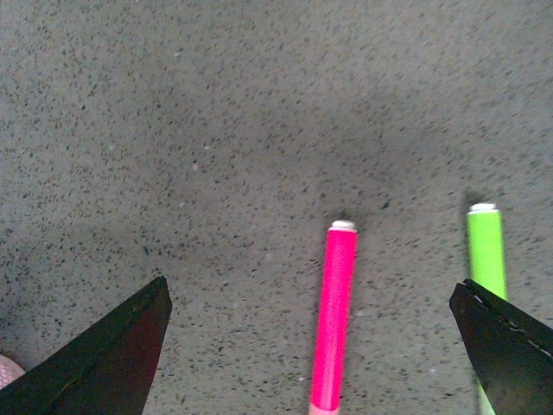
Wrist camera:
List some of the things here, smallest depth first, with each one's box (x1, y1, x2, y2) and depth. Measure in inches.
1. green stick: [467, 203, 507, 415]; 6.8 in
2. pink stick: [309, 220, 357, 415]; 7.0 in

